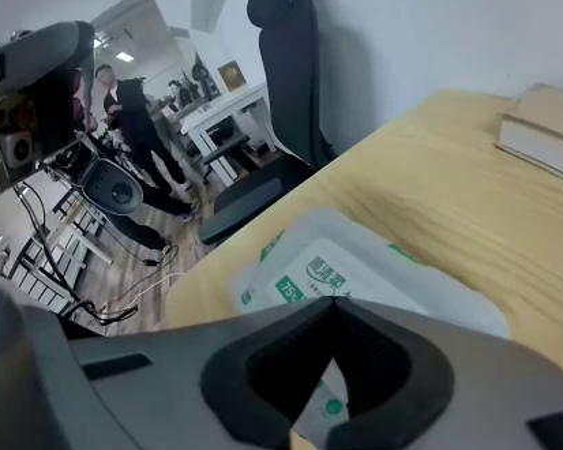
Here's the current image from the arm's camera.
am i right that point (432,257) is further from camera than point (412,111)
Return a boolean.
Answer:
False
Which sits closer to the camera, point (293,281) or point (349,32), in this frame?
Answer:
point (293,281)
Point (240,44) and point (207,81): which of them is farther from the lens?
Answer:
point (207,81)
